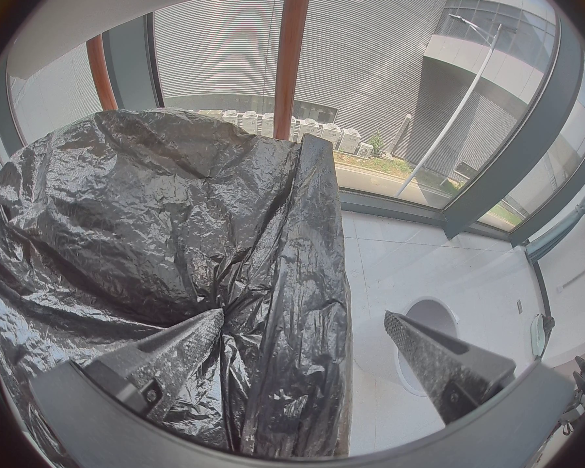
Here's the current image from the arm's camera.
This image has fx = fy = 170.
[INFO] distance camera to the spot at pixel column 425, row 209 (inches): 29.4
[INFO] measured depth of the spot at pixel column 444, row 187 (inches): 25.6
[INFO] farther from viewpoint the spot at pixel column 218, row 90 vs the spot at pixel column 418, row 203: spot at pixel column 418, row 203
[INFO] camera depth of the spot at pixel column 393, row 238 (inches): 26.8
